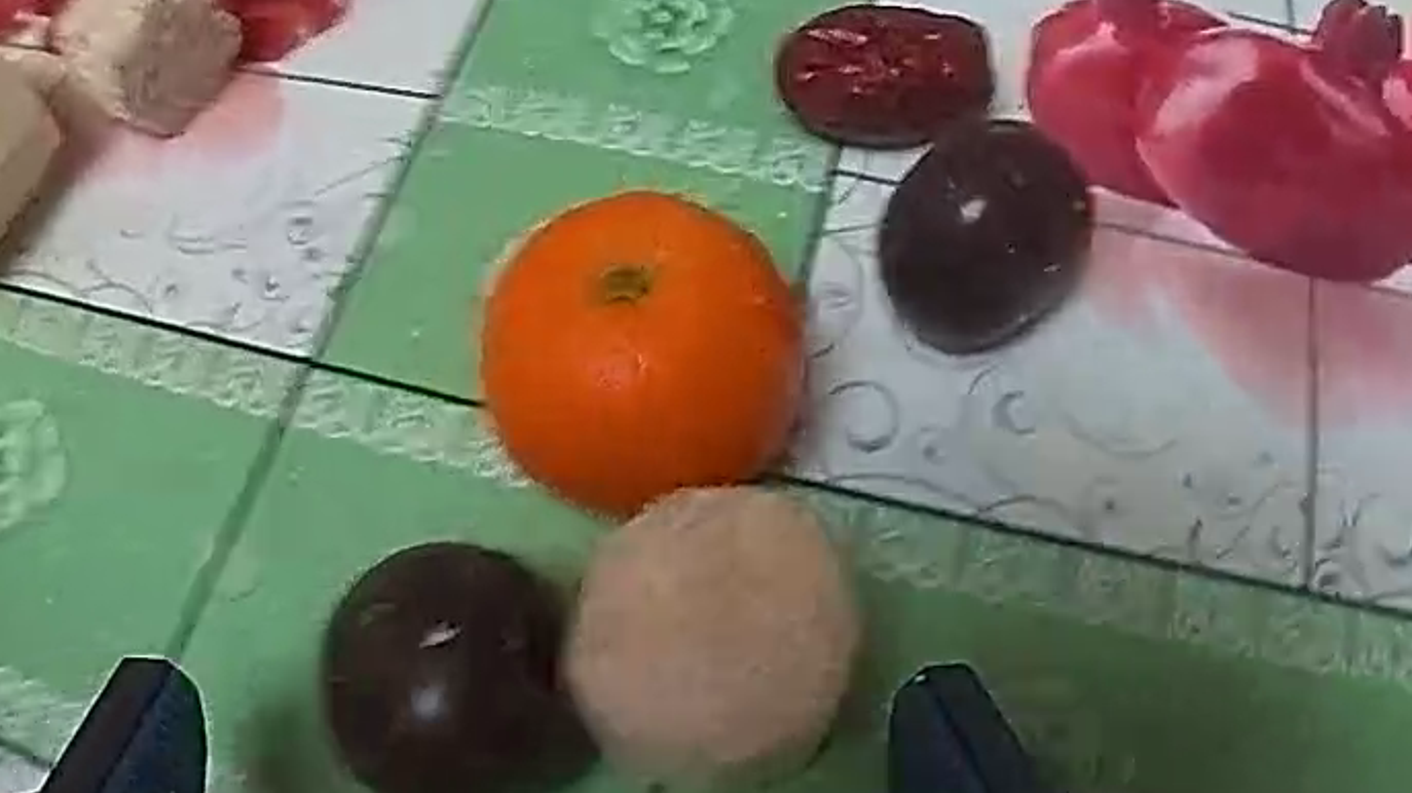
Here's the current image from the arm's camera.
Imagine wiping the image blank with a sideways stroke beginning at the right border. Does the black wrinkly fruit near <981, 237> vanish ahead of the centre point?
Yes.
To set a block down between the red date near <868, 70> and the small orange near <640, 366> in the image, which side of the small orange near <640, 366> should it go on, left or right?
Right.
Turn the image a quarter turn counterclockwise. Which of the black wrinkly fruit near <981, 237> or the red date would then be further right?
The black wrinkly fruit.
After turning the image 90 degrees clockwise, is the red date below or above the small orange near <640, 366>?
Below.
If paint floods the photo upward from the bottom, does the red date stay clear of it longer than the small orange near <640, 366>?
Yes.
